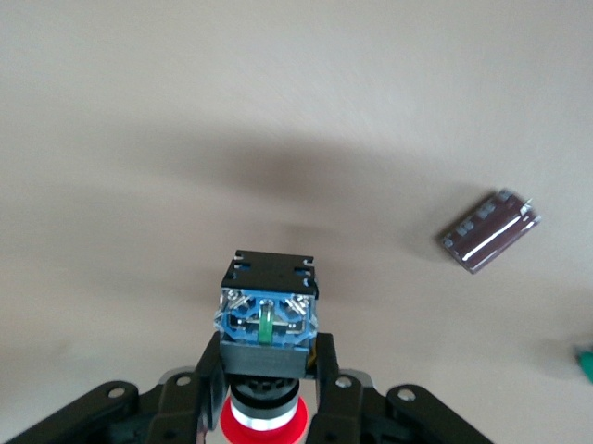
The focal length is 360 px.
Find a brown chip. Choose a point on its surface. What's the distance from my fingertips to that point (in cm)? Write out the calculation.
Where the fingertips would meet: pixel (275, 353), depth ≈ 16.4 cm
Brown chip: pixel (488, 229), depth ≈ 21.9 cm
Ahead = object depth − fingertip depth = 21.9 − 16.4 = 5.5 cm
Right of the fingertips ≈ 12.7 cm
Down from the fingertips ≈ -5.6 cm
Total distance = √(ahead² + right² + down²) = √(5.5² + 12.7² + (-5.6)²) = 14.9 cm
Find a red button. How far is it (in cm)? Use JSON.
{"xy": [267, 319], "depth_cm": 13.2}
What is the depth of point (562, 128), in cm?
22.3
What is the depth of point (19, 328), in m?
0.272
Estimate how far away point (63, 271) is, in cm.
25.9
